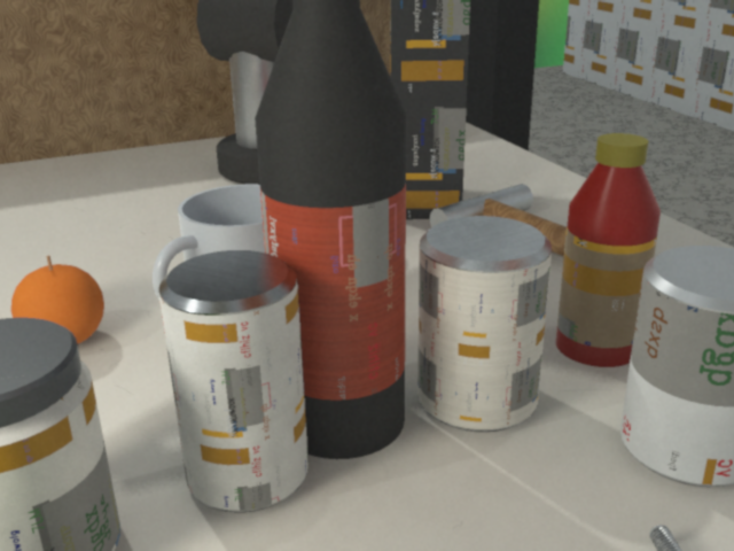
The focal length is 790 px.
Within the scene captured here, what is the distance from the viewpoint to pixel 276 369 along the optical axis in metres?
0.376

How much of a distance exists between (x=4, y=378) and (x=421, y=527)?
0.208m

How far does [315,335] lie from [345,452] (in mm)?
76

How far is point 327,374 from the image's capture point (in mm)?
420

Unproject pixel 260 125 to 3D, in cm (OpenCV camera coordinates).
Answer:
(-5.1, -7.2, 38.1)

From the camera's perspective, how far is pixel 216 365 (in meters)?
0.364

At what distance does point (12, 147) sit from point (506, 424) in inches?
29.87

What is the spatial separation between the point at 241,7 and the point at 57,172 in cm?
30.6

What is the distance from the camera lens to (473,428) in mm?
459

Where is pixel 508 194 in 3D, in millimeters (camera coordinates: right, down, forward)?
(136, -78, 762)

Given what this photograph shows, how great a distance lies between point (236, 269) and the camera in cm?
38.5

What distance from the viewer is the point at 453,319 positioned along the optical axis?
43.4 centimetres

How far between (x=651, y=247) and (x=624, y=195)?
0.041m

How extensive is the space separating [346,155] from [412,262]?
1.051 ft

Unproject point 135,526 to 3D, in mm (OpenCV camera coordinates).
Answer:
(-117, 127, 398)

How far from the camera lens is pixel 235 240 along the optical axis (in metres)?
0.553

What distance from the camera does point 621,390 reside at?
1.644ft

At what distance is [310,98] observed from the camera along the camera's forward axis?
1.194 ft
